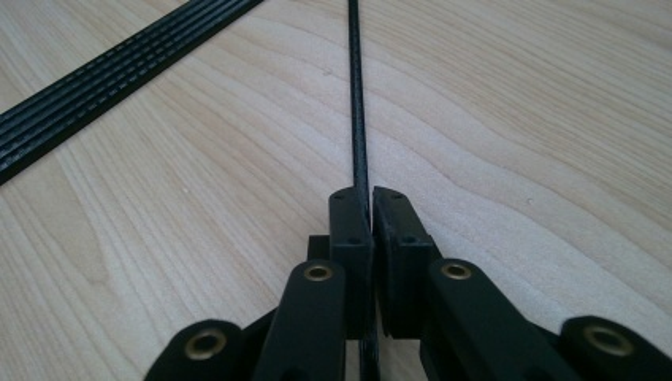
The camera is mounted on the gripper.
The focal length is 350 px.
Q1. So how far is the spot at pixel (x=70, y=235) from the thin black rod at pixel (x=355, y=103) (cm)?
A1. 11.3

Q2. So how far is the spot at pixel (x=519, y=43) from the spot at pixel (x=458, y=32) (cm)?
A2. 2.5

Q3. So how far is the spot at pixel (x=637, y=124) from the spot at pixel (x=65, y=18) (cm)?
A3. 25.5

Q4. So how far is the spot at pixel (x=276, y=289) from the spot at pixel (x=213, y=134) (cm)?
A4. 6.6

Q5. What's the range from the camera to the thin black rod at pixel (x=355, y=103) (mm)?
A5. 136

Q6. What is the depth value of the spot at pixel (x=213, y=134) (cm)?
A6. 13.4

